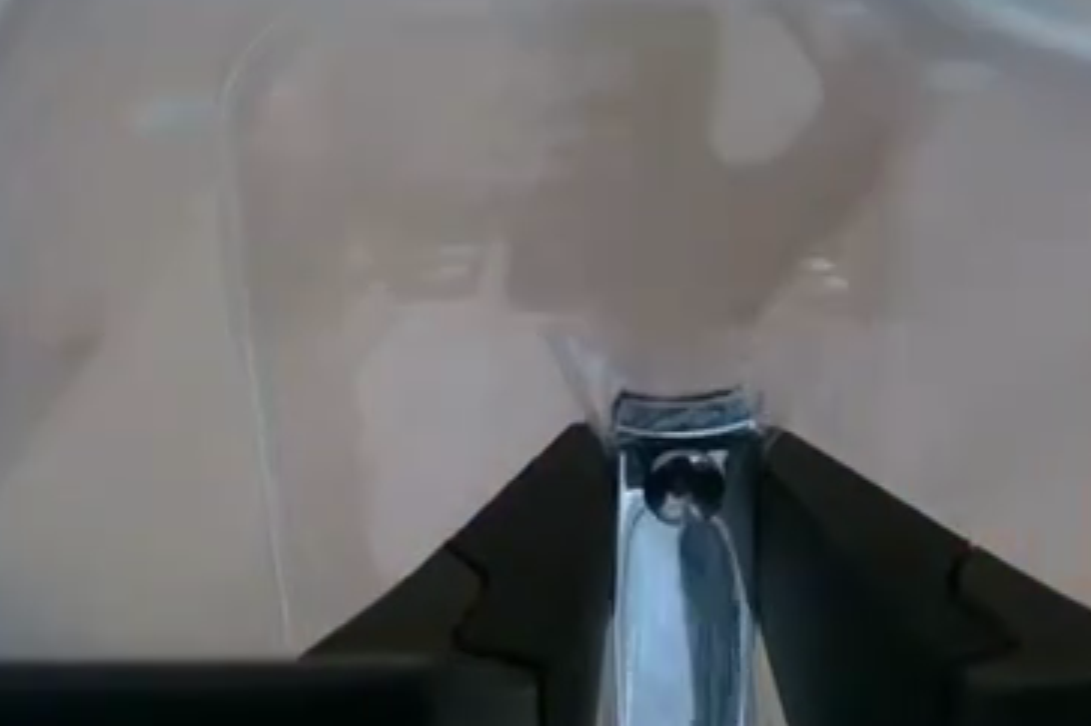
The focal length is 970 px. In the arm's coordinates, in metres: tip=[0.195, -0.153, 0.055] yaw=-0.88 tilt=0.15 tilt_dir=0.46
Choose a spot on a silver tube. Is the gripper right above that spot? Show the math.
Silver tube: at (675, 616)
Going straight down, the gripper lands at: (681, 478)
Offset right in the image ≈ -0.001 m
Offset up in the image ≈ -0.014 m
Image right, in the arm's axes = (cos(yaw), sin(yaw)) = (cos(-0.88), sin(-0.88)) = (0.637, -0.771)
Image up, in the arm's axes = (-sin(yaw), cos(yaw)) = (0.771, 0.637)
Move = offset right × image right + offset up × image up = -0.001 × (0.637, -0.771) + (-0.014) × (0.771, 0.637) = (-0.011, -0.008) m
Target = tip + move = (0.195, -0.153) + (-0.011, -0.008) = (0.184, -0.161) m
Length of the move = √((-0.011)² + (-0.008)²) = 0.014 m
Lined up (within 0.02 m)? 0.014 < 0.02, so yes
